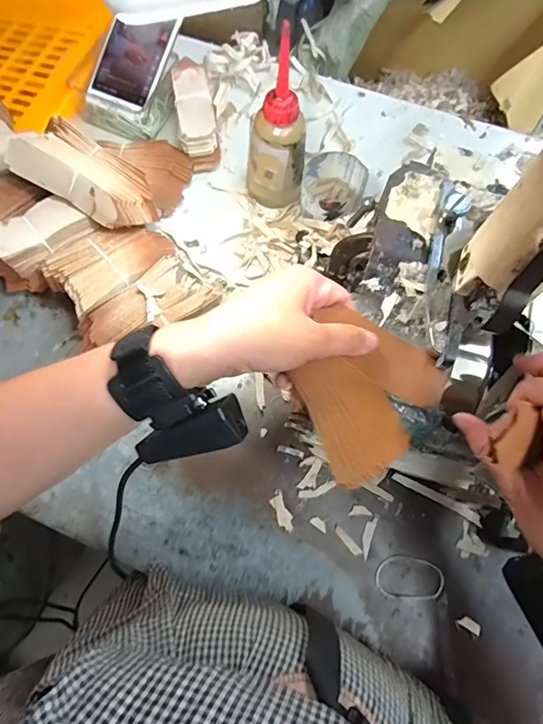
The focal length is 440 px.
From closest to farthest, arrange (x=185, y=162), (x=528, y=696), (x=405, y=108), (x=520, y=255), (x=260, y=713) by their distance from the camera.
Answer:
(x=260, y=713) < (x=520, y=255) < (x=528, y=696) < (x=185, y=162) < (x=405, y=108)

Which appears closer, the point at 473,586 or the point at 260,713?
the point at 260,713

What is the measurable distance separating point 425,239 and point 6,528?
0.986 meters

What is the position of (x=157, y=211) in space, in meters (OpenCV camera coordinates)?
(-0.126, -0.166, 0.489)

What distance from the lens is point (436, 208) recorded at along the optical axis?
355 millimetres

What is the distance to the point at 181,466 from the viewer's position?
16.78 inches

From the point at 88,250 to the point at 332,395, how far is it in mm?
304

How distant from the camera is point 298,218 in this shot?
1.663 feet

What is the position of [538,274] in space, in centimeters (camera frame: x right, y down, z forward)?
(13.0, -4.3, 21.6)

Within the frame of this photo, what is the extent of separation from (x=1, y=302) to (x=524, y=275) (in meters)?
0.477

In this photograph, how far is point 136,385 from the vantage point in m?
0.249

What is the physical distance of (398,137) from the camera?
21.65 inches

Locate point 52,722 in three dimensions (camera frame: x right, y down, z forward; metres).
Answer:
(-0.083, 0.137, 0.168)

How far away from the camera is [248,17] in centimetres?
139.2

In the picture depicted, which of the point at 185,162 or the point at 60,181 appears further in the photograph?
the point at 185,162

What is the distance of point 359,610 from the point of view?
39.4 centimetres

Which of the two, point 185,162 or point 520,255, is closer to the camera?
point 520,255

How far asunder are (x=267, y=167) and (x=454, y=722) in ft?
1.628

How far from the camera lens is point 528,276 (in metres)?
0.219

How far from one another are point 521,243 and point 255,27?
1.586 metres

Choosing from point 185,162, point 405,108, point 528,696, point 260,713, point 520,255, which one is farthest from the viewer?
point 405,108

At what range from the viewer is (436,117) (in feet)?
1.831

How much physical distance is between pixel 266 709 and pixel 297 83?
2.082 ft
